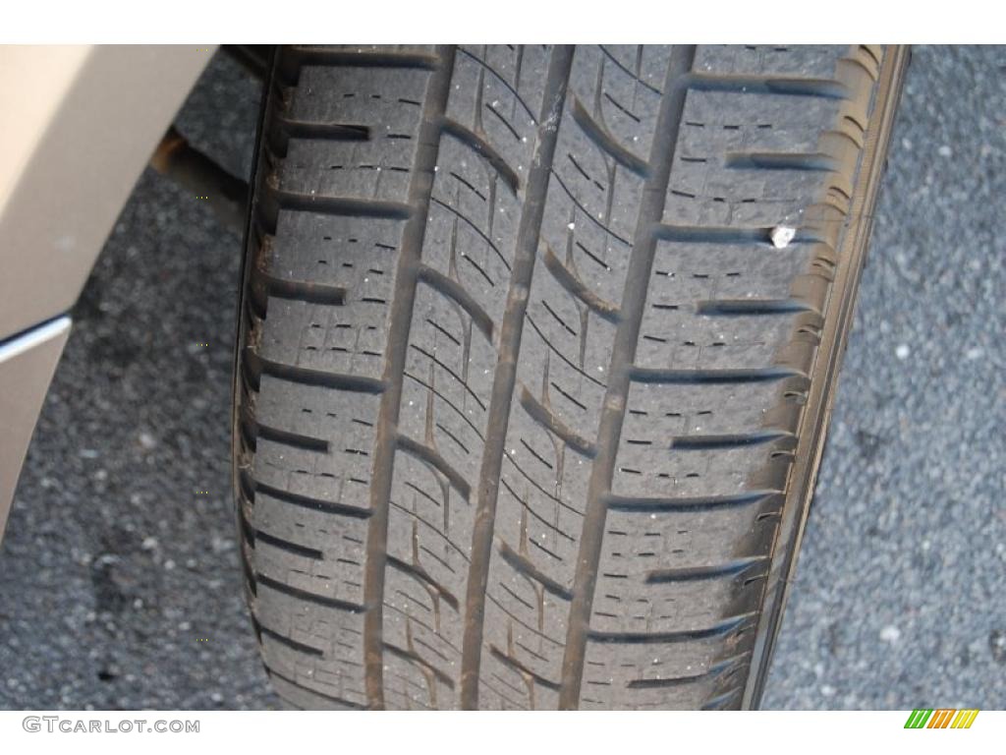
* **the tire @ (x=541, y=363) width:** 24.5 cm
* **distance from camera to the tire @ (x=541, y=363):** 59.7 cm
